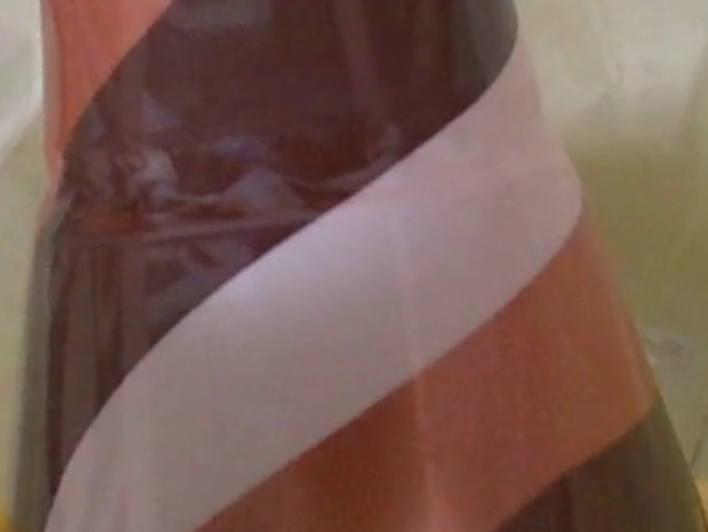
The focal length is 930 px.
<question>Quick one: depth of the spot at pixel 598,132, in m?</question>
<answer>0.264 m.</answer>
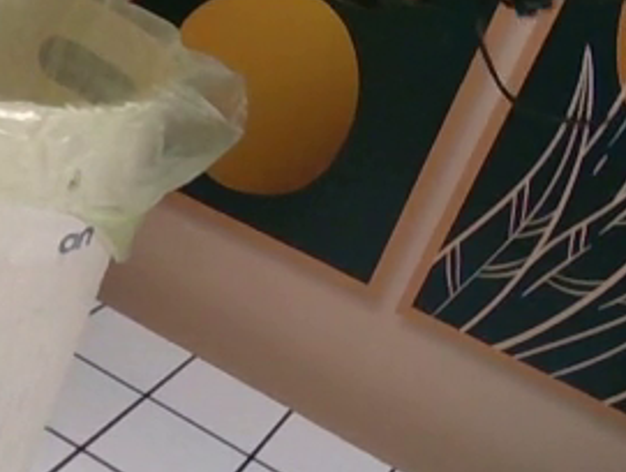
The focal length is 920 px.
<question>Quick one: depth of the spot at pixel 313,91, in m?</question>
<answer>0.798 m.</answer>
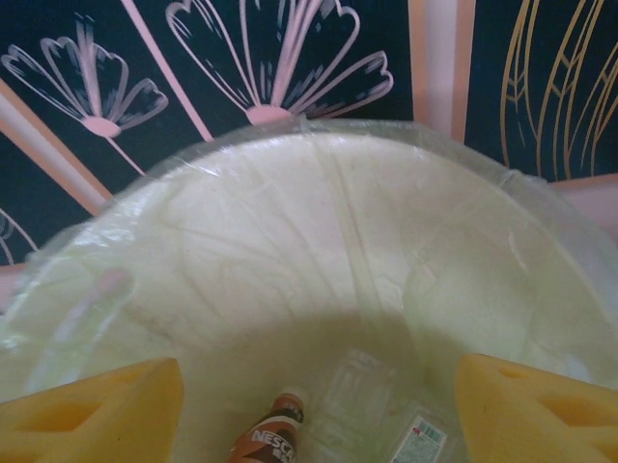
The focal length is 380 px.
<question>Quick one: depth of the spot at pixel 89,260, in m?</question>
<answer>0.213 m.</answer>
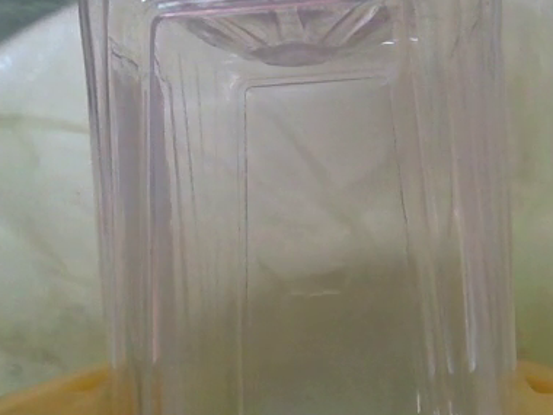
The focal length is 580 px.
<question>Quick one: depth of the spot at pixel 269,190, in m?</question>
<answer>0.094 m.</answer>
